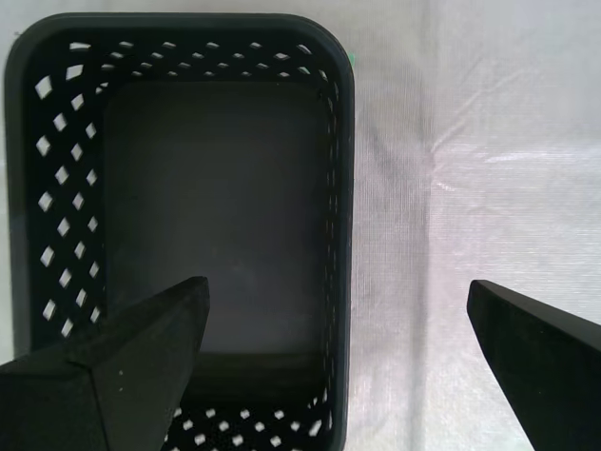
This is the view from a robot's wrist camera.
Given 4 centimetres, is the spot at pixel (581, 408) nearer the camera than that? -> No
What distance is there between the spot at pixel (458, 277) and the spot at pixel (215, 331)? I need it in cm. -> I'd say 13.8 centimetres.
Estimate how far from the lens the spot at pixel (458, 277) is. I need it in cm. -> Approximately 20.1 centimetres.
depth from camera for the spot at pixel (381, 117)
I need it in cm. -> 19.5 centimetres from the camera.
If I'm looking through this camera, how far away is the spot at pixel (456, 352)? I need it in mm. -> Close to 204 millimetres.
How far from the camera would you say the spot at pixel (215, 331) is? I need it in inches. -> Approximately 8.1 inches.
